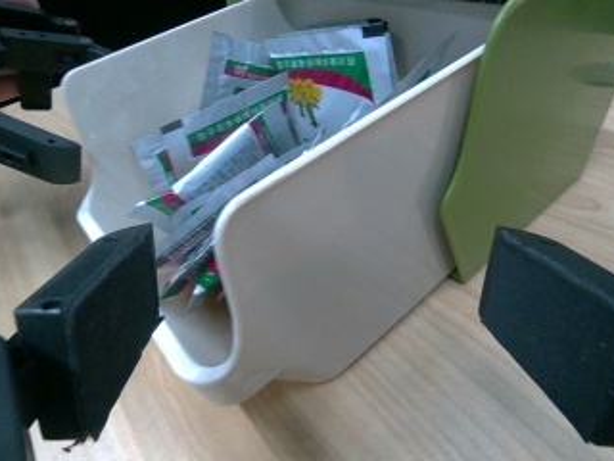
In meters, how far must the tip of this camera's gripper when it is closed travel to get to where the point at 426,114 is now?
0.053

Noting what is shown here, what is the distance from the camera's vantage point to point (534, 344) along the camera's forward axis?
0.268ft

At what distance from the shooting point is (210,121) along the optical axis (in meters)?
0.204

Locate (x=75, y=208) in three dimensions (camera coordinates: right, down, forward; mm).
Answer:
(-169, -16, 292)

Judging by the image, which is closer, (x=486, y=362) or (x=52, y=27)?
(x=486, y=362)

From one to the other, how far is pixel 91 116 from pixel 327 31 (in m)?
0.112

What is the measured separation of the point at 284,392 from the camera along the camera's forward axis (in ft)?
0.578

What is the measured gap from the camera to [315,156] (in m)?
0.100

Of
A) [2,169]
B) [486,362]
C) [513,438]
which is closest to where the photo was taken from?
[513,438]

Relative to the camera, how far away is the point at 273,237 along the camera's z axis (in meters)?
0.104

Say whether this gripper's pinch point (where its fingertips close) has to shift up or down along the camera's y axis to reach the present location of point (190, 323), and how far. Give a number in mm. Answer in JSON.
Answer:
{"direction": "down", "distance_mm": 27}

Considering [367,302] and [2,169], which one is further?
[2,169]

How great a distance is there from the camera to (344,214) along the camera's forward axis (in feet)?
0.394

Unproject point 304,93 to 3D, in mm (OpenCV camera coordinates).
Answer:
(-2, -69, 211)

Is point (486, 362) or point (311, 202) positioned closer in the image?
point (311, 202)

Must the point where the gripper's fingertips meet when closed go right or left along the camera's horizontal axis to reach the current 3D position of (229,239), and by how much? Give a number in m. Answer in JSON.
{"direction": "left", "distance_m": 0.018}

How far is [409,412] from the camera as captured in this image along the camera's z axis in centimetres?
16.6

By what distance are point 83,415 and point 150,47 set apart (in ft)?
0.566

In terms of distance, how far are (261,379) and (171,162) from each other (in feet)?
0.398

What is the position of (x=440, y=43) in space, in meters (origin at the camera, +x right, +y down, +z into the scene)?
(0.050, -0.070, 0.160)

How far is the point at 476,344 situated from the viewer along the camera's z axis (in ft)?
0.606

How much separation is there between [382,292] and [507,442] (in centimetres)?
6.8

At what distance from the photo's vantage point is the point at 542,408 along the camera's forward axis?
0.163 meters

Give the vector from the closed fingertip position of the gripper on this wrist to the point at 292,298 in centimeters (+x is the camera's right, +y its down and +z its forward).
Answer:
(-0.5, 1.4, 1.1)

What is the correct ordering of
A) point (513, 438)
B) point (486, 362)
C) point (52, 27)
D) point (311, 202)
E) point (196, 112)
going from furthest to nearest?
point (52, 27) > point (196, 112) > point (486, 362) > point (513, 438) > point (311, 202)

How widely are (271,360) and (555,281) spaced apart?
0.280ft

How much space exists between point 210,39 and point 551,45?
5.72 inches
